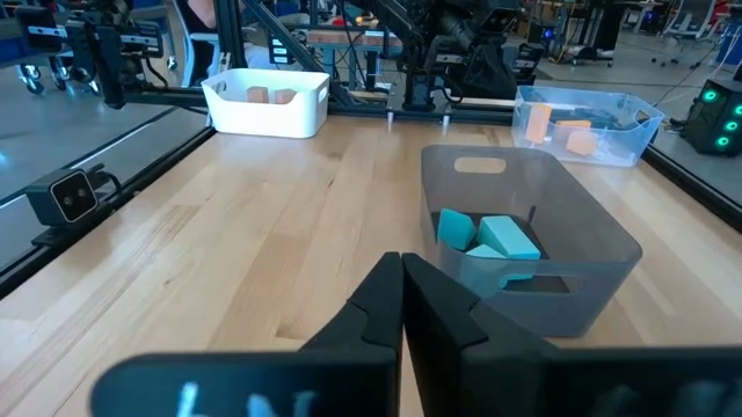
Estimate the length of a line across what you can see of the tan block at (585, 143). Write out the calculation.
Actual size ≈ 4.3 cm
Opposite edges: (567, 143), (596, 143)
Apparent size = 596 − 567 = 29 px
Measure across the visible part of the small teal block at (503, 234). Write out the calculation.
Actual size ≈ 6.3 cm
Opposite edges: (479, 222), (540, 253)
Apparent size = √((540 − 479)² + (253 − 222)²) = 68 px
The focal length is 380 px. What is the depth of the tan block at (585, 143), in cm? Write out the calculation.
Depth = focal length × actual size ÷ apparent size = 380 × 4.3 ÷ 29 = 56.3 cm
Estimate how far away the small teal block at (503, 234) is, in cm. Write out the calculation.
Depth = focal length × actual size ÷ apparent size = 380 × 6.3 ÷ 68 = 35.2 cm
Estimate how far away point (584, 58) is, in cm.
526.8
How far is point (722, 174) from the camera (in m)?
2.652
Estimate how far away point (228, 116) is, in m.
0.640
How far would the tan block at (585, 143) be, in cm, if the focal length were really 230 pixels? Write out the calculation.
Depth = focal length × actual size ÷ apparent size = 230 × 4.3 ÷ 29 = 34.1 cm
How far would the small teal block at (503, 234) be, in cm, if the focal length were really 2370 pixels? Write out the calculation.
Depth = focal length × actual size ÷ apparent size = 2370 × 6.3 ÷ 68 = 219.6 cm
